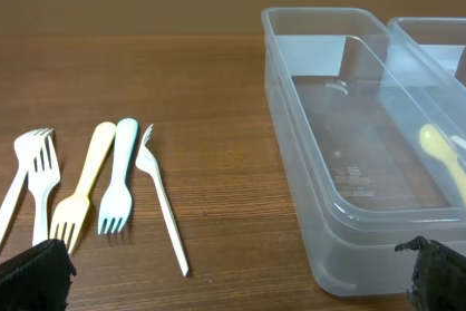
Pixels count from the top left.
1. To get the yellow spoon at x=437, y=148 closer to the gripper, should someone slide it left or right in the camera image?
left
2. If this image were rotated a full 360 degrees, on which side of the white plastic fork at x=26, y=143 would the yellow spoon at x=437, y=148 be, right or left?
right
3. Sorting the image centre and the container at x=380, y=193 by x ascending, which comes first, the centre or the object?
the centre
